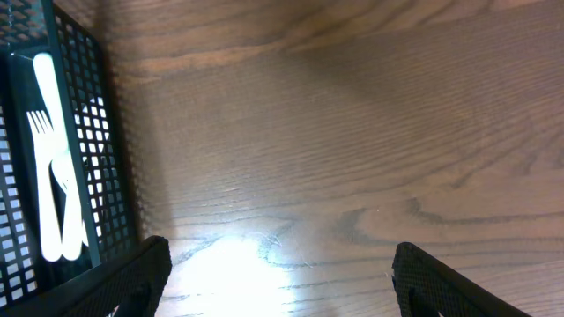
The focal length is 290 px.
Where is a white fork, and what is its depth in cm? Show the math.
Location: (40, 124)
Endpoints: (40, 111), (55, 261)
Apparent size = sqrt((55 - 40)^2 + (261 - 111)^2) = 151 px
Real size: about 15.8 cm
Distance from the camera = focal length * real size / apparent size = 290 * 15.8 / 151 = 30.3 cm
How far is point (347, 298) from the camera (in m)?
0.309
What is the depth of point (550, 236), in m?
0.303
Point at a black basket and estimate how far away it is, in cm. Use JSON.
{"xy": [83, 83], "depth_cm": 25.8}
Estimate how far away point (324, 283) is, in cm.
30.9
